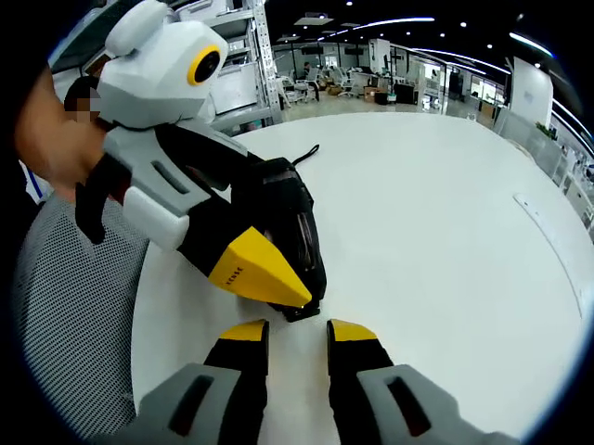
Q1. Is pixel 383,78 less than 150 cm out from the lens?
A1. No.

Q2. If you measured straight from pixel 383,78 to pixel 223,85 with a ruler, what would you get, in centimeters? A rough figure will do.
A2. Approximately 441 cm.

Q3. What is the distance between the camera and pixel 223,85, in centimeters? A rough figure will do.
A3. Approximately 79 cm.

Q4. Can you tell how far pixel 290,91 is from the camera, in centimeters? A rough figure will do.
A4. Approximately 374 cm.

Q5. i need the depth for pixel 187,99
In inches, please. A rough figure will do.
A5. Approximately 4 in.

